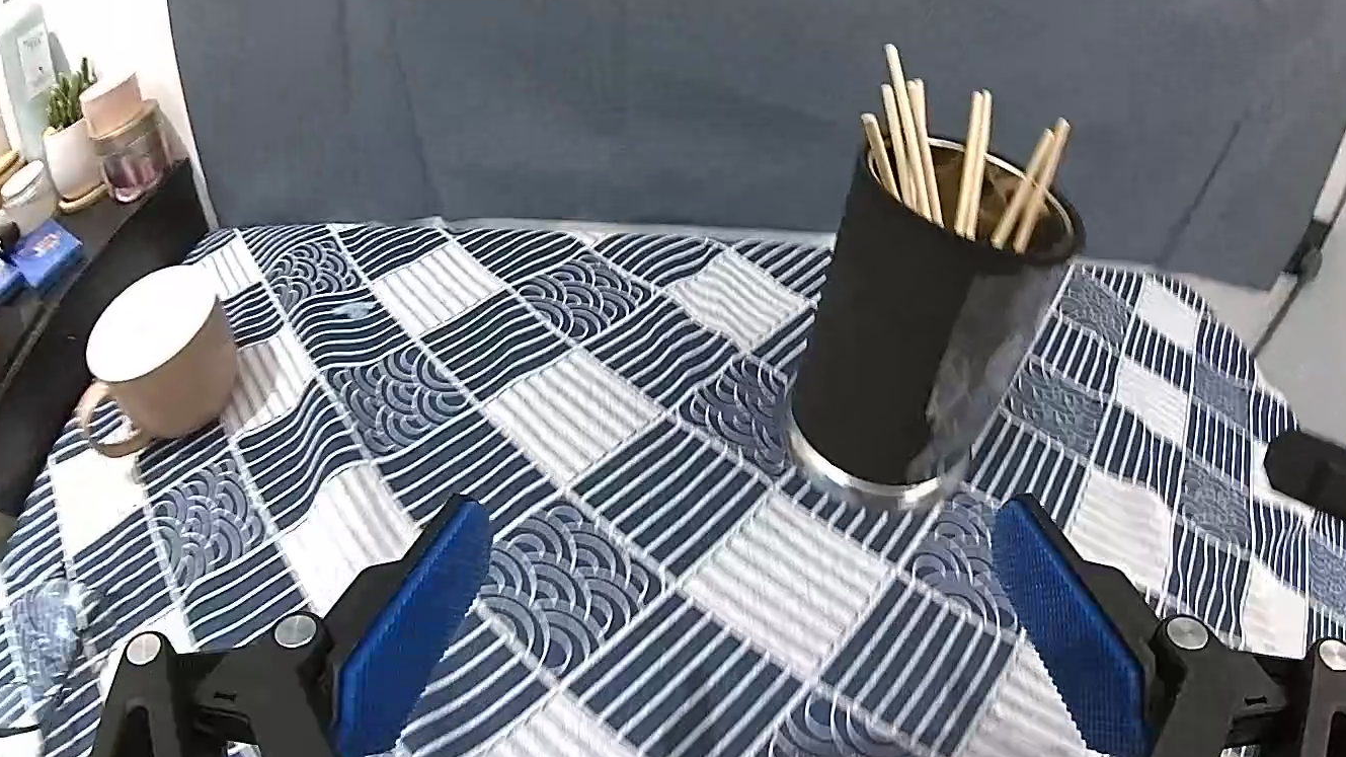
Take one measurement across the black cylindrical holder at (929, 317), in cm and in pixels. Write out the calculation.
Physical size ≈ 9.8 cm
Opposite edges: (820, 297), (1023, 358)
Size in pixels = √((1023 - 820)² + (358 - 297)²) = 212 px
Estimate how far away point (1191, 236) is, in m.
0.52
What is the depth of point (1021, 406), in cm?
38.9
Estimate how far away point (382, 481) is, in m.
0.28
